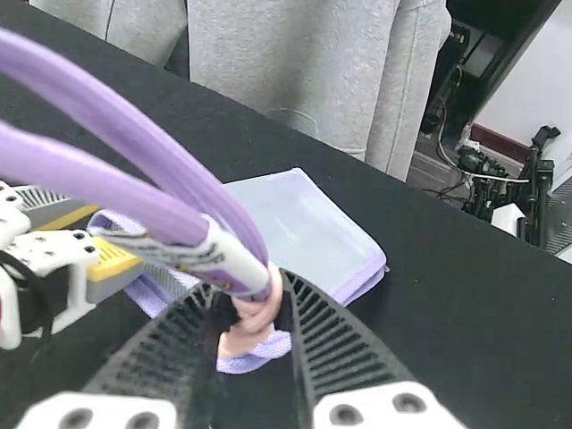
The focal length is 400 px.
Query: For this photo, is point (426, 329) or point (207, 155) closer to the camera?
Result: point (426, 329)
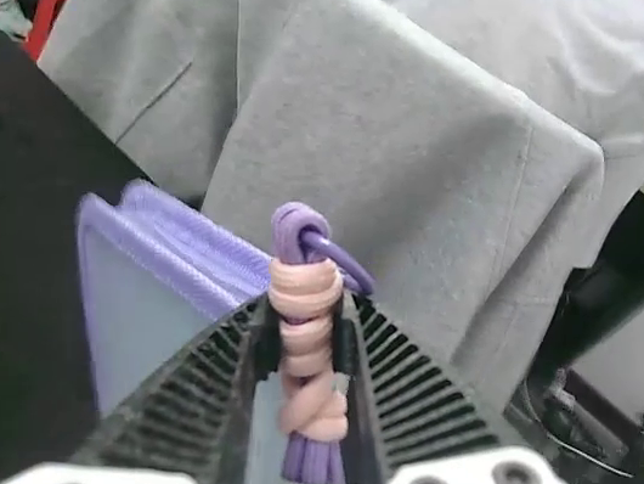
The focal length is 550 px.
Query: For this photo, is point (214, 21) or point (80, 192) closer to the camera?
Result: point (80, 192)
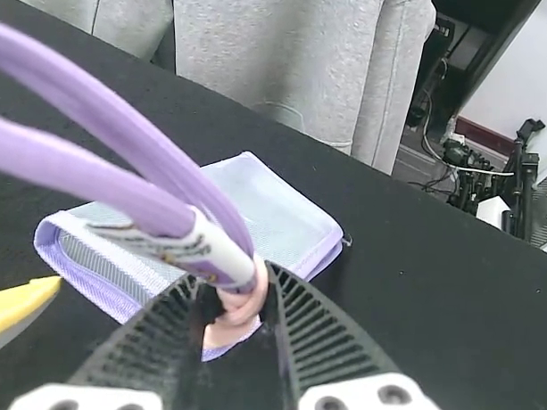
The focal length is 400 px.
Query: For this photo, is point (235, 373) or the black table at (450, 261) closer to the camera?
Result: point (235, 373)
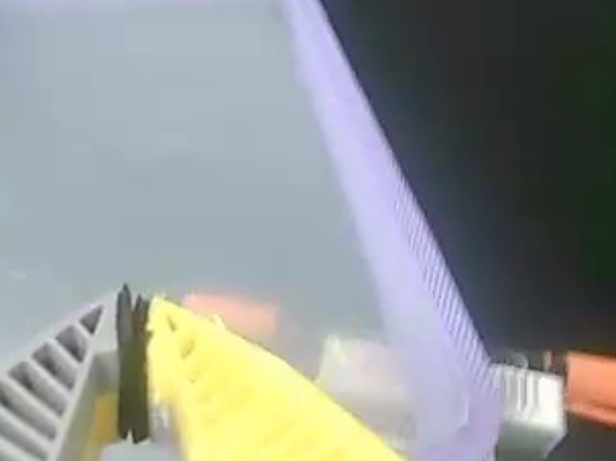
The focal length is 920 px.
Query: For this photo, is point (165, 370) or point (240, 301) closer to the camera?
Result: point (165, 370)
